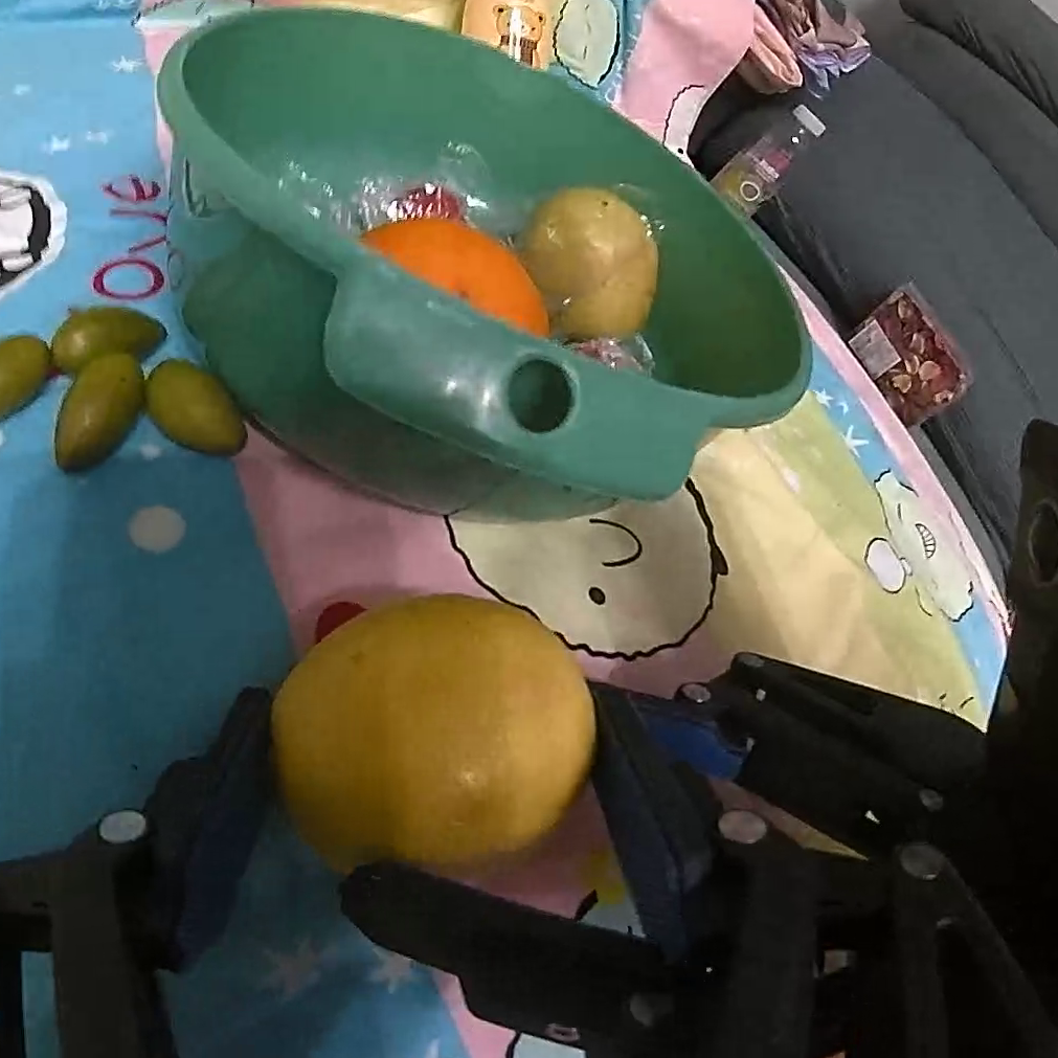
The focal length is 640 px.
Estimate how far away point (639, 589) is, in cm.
18.4
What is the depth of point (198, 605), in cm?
13.3
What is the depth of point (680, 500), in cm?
21.5
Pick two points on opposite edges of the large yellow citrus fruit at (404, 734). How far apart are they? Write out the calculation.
Real size ≈ 5.4 cm
Endpoints: (272, 734), (595, 734)
Size in the image = 595 - 272 = 323 px
